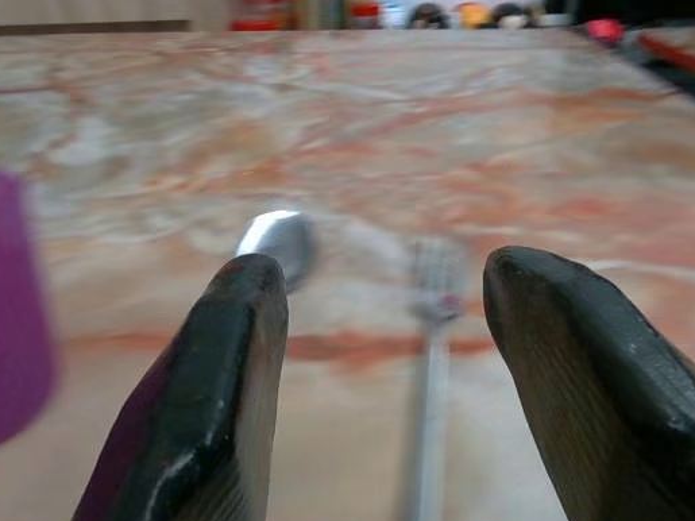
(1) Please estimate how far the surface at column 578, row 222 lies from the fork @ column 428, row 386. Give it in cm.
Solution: roughly 16.7 cm
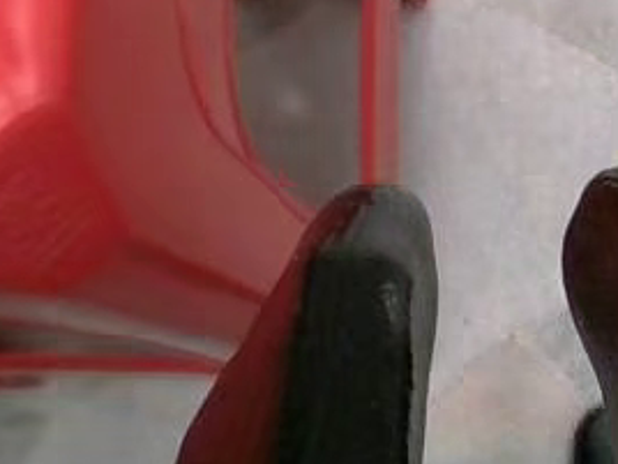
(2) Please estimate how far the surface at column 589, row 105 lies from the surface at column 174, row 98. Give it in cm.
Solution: roughly 46.0 cm
